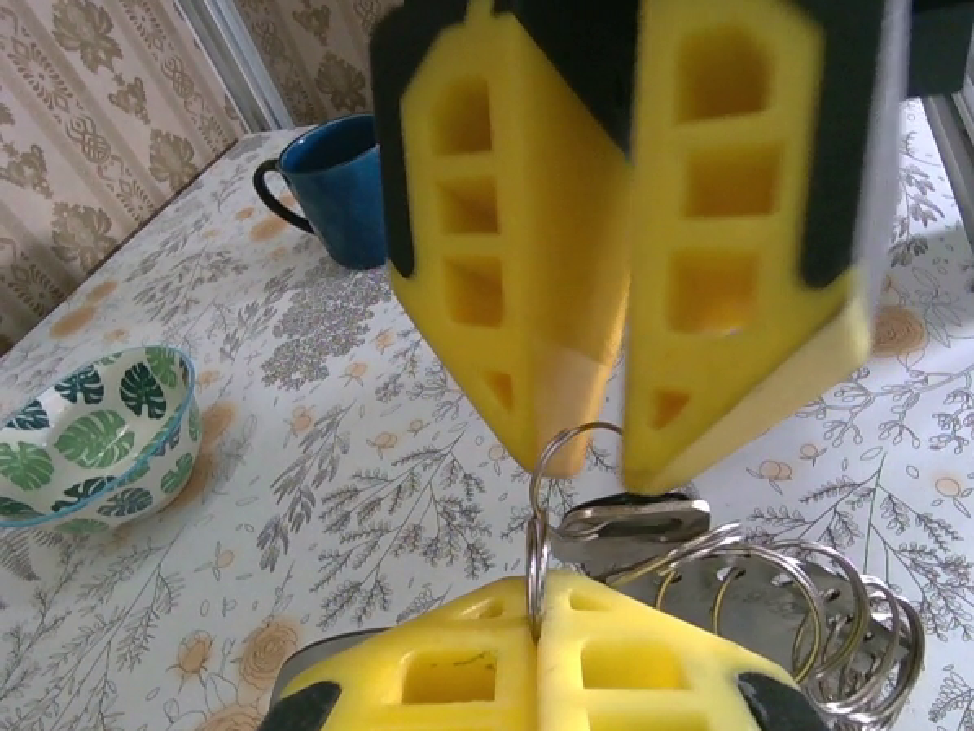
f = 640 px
finger alignment to the blue mug: left: 0.128 m, then up: 0.011 m
remaining TCP advance to the leaf-patterned bowl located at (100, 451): 0.250 m
the leaf-patterned bowl horizontal side vs hand: left
the blue mug depth estimate: 0.419 m
